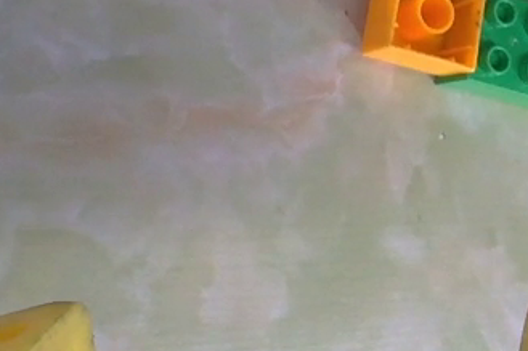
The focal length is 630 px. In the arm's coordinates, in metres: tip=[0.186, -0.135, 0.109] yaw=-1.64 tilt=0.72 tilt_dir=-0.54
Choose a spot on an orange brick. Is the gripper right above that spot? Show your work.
Orange brick: at (424, 10)
Where the gripper would land: (185, 236)
Gap right in the picture ≈ 0.071 m
Gap up in the picture ≈ 0.071 m
Picture right, in the arm's axes = (cos(yaw), sin(yaw)) = (cos(-1.64), sin(-1.64)) = (-0.069, -0.998)
Picture up, in the arm's axes = (-sin(yaw), cos(yaw)) = (0.998, -0.069)
Move = gap right × picture right + gap up × picture up = 0.071 × (-0.069, -0.998) + 0.071 × (0.998, -0.069) = (0.066, -0.076) m
Goal = tip + move = (0.186, -0.135) + (0.066, -0.076) = (0.252, -0.211) m
Distance to move = √(0.066² + (-0.076)²) = 0.101 m
Lined up (within 0.02 m)? 0.101 ≥ 0.02, so no
